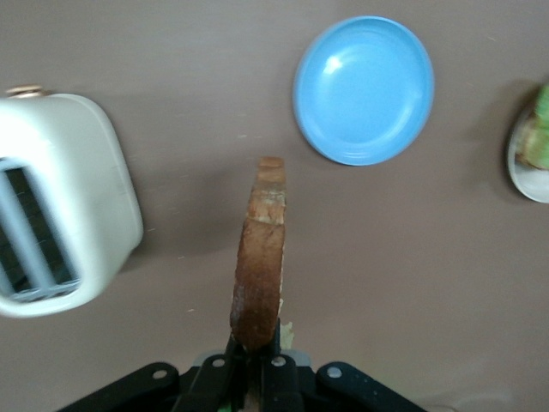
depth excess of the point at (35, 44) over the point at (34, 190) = 86 millimetres.
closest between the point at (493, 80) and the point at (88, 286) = The point at (88, 286).
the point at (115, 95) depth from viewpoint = 440 millimetres.
